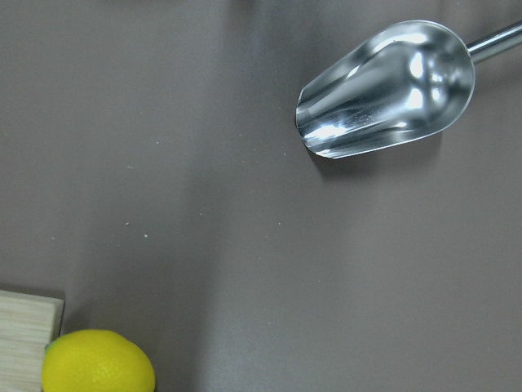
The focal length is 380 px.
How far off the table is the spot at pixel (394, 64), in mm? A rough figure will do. It's 29 mm up.
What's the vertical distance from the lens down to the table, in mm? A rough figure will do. The camera is at 344 mm.
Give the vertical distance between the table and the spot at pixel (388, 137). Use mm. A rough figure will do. Its height is 25 mm.
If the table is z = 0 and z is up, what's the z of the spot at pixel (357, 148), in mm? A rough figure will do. It's 18 mm up.
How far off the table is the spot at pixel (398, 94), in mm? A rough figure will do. Its height is 23 mm.
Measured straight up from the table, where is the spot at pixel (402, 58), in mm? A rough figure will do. Its height is 30 mm.
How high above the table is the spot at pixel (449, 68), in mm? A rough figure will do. Its height is 36 mm.
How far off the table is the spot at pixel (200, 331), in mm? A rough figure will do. Its height is 0 mm.
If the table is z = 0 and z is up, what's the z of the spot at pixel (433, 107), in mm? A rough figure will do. Its height is 26 mm.
